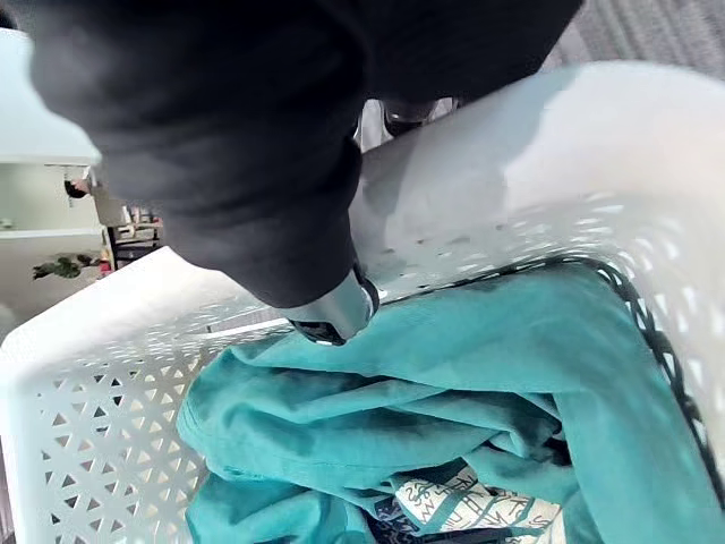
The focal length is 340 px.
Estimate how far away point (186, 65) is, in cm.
3.5
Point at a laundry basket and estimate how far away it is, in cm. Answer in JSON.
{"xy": [593, 163], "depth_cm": 6.0}
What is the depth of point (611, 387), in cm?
10.2
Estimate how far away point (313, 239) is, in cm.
6.1
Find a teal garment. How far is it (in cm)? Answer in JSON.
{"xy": [474, 374], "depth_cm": 12.2}
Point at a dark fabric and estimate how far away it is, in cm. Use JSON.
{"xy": [218, 108], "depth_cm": 4.0}
